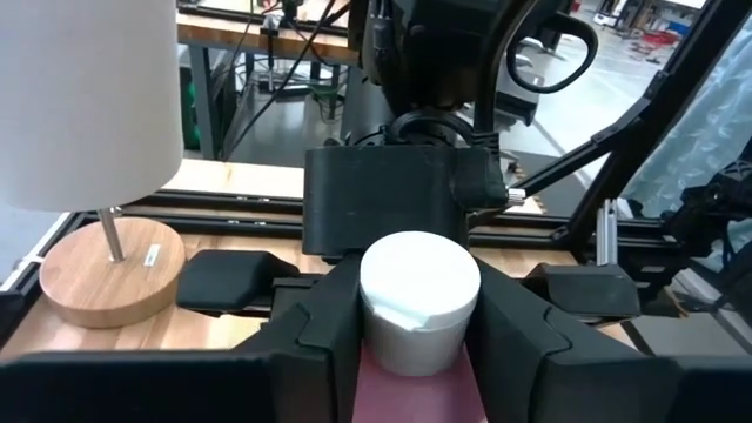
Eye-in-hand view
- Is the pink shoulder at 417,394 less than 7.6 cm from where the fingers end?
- yes
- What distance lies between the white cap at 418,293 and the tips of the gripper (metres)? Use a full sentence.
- The Euclidean distance from the gripper fingertips to the white cap at 418,293 is 0.028 m.
